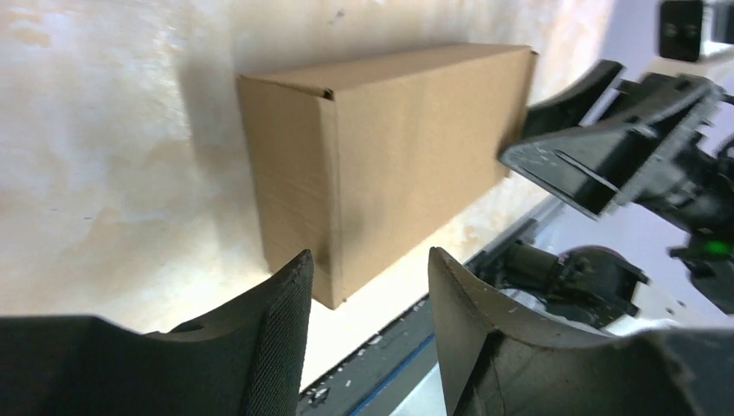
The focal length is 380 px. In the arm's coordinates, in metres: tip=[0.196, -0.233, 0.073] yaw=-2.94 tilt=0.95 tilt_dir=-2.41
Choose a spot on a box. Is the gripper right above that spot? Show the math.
Box: pixel (378, 132)
Where the gripper would land: (351, 247)
Error right in the image ≈ 0.015 m
Error up in the image ≈ 0.046 m
Image right, in the arm's axes = (cos(yaw), sin(yaw)) = (cos(-2.94), sin(-2.94)) = (-0.980, -0.200)
Image up, in the arm's axes = (-sin(yaw), cos(yaw)) = (0.200, -0.980)
Move = error right × image right + error up × image up = 0.015 × (-0.980, -0.200) + 0.046 × (0.200, -0.980) = (-0.005, -0.048) m
Target = tip + move = (0.196, -0.233) + (-0.005, -0.048) = (0.191, -0.281) m
Length of the move = √((-0.005)² + (-0.048)²) = 0.048 m
Lined up (within 0.02 m)? 0.048 ≥ 0.02, so no
